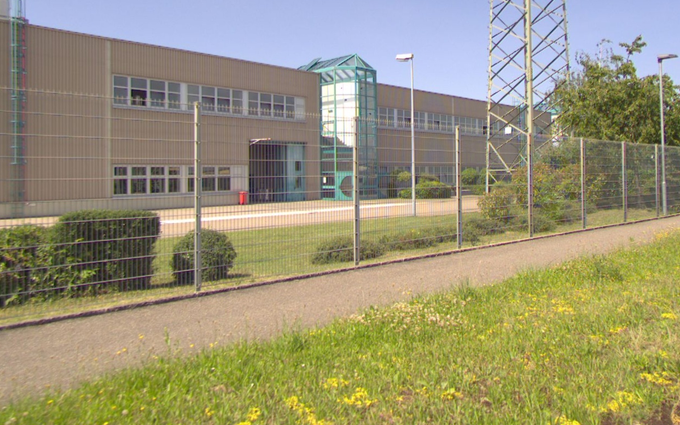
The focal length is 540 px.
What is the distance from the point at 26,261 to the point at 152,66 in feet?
95.5

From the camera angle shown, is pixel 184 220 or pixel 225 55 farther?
pixel 225 55

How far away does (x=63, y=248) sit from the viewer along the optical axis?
26.5ft

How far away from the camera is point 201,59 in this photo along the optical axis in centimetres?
3668

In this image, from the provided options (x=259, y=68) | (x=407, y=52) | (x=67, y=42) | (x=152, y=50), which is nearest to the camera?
(x=407, y=52)

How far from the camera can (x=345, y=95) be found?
161 feet

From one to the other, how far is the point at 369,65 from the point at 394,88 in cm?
730

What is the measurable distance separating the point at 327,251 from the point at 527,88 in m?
22.1

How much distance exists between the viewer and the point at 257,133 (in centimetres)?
4026

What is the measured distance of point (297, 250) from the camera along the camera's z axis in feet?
45.3

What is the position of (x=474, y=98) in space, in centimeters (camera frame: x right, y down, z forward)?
(1542, -1260, 6146)

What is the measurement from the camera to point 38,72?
2961cm

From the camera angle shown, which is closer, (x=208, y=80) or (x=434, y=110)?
(x=208, y=80)

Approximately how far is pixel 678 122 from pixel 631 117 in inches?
66.6

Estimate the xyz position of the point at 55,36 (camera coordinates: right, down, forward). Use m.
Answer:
(-16.16, -9.57, 30.09)

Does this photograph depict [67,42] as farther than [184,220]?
Yes

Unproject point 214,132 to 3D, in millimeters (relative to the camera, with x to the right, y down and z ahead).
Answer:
(-8786, -5442, 37657)

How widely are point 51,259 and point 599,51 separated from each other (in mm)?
44756

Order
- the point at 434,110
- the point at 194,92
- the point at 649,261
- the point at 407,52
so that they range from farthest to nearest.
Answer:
the point at 434,110
the point at 194,92
the point at 407,52
the point at 649,261

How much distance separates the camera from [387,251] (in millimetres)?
12504

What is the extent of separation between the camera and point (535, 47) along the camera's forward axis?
94.8 feet

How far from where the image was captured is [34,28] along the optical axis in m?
29.3

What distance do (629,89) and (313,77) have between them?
27.4 metres
